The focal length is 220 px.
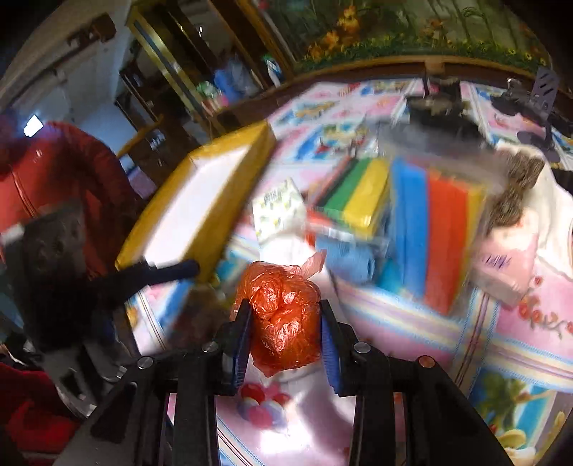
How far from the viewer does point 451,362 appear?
0.086 meters

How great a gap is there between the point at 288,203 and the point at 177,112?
13.823 ft

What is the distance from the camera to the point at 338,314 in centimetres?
14.3

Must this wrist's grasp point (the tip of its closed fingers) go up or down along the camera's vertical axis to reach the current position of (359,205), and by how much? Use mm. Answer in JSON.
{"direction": "up", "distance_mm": 62}

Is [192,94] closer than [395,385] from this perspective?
No

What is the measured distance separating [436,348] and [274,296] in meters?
0.102

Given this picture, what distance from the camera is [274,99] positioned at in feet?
4.413

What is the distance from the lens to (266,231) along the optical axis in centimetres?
19.5

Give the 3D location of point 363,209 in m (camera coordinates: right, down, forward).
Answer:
(0.048, -0.023, 0.124)

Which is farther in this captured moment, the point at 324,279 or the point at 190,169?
the point at 190,169

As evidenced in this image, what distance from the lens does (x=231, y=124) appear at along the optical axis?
1970 millimetres

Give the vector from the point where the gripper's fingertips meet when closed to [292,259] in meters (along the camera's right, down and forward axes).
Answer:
(0.006, -0.027, 0.038)

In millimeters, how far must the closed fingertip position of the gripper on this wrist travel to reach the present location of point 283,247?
60

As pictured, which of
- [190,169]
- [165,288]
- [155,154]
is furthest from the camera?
[155,154]

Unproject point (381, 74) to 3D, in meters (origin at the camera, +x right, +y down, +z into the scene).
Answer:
(0.548, -0.962, 0.847)

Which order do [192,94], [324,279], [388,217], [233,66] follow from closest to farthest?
[388,217]
[324,279]
[233,66]
[192,94]

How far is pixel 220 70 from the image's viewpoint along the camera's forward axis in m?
1.352

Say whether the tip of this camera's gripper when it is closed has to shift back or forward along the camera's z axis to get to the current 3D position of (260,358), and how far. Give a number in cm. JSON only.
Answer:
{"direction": "back", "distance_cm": 2.8}

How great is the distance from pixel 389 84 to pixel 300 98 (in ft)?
0.842

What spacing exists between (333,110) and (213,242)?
14.87 inches

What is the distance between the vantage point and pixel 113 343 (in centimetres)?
8.8

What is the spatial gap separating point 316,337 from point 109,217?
633 millimetres

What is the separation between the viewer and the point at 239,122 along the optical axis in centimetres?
167.5

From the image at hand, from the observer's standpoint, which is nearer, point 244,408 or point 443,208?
point 443,208

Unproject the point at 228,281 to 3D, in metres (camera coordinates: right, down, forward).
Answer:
(-0.054, 0.034, 0.214)

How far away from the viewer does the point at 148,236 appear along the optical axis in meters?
0.380

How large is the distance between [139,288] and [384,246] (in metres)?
0.198
